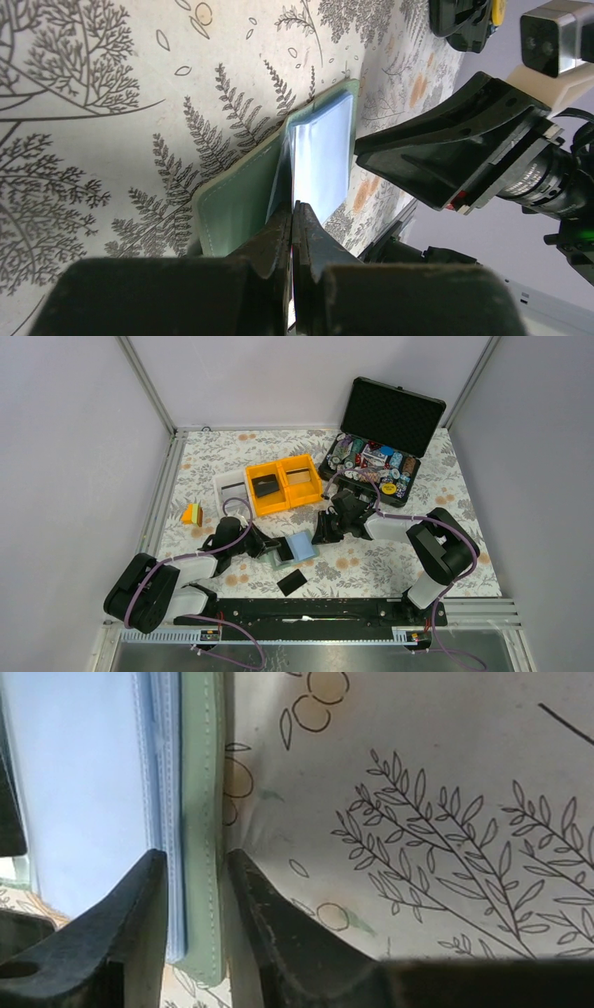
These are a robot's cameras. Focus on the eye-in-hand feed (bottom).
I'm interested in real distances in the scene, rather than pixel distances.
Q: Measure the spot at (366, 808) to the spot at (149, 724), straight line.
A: 56 mm
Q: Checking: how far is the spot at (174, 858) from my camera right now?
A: 156 mm
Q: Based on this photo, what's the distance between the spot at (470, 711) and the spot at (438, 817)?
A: 23 mm
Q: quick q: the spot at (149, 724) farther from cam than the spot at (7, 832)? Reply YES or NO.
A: NO
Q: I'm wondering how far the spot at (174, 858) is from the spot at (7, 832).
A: 71 mm
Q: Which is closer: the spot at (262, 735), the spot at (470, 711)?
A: the spot at (470, 711)
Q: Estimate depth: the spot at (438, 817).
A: 127 mm
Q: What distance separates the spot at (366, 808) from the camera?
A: 133 mm
